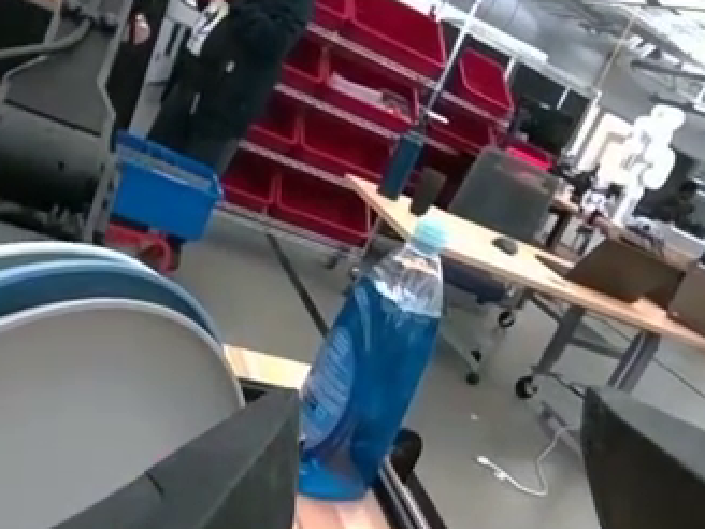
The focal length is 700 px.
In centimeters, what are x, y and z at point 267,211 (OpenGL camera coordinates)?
(-43.9, 27.2, -364.6)

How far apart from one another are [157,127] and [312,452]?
2.472m

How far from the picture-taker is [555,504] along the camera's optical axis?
263.9 cm

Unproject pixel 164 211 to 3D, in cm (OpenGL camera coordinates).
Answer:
(-67.8, 18.9, -253.3)

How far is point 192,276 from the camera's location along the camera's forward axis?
127.01 inches

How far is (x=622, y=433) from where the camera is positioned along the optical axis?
0.290 feet

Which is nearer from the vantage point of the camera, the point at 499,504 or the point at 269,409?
the point at 269,409

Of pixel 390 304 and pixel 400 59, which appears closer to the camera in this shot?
pixel 390 304

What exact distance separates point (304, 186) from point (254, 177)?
0.263m

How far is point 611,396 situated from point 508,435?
312.6 cm

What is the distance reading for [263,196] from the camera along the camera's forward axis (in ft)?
11.894

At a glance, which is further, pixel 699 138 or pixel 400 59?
pixel 699 138

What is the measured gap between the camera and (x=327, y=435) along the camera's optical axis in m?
0.631

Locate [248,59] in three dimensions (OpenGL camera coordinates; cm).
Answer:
(-39.3, 77.7, -266.9)

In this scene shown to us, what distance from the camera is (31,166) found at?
1.279 feet

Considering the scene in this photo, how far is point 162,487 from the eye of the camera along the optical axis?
6.9 cm

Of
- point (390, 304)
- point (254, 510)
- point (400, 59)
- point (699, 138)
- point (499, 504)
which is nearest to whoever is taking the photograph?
point (254, 510)

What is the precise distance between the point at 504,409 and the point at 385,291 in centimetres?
284.4

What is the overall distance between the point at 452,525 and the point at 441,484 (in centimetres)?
21.4

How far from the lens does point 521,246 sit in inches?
118.19

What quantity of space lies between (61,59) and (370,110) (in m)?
3.252

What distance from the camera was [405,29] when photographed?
142.42 inches

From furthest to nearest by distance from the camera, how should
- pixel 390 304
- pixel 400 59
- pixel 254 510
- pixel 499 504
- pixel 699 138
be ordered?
pixel 699 138, pixel 400 59, pixel 499 504, pixel 390 304, pixel 254 510
